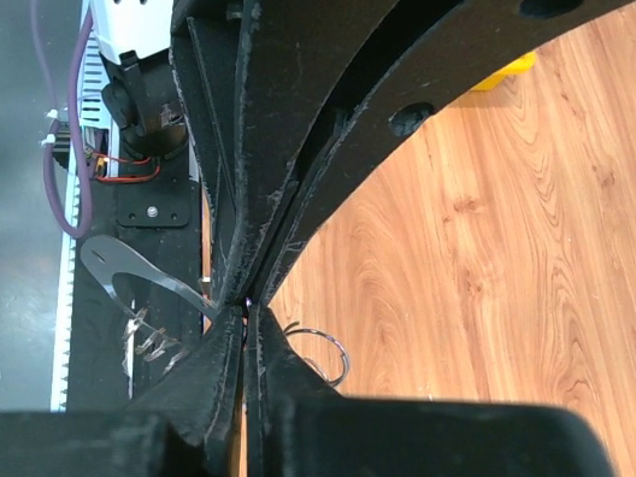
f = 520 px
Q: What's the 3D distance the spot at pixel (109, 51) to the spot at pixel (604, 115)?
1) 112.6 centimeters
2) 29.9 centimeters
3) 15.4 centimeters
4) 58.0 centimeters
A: 4)
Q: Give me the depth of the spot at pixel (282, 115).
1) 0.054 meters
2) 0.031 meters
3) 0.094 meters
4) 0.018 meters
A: 3)
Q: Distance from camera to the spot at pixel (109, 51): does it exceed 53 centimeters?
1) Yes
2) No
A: 2)
